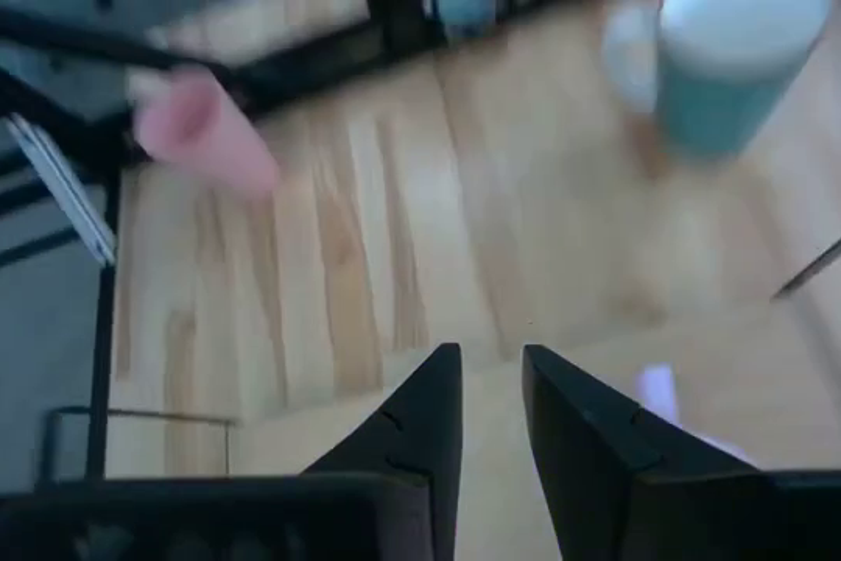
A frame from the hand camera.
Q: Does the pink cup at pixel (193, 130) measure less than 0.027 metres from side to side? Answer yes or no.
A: No
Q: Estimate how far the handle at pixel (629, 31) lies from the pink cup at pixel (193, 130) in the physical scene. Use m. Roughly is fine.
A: Roughly 0.40 metres
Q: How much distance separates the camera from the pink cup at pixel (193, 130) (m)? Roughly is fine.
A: Roughly 0.44 metres
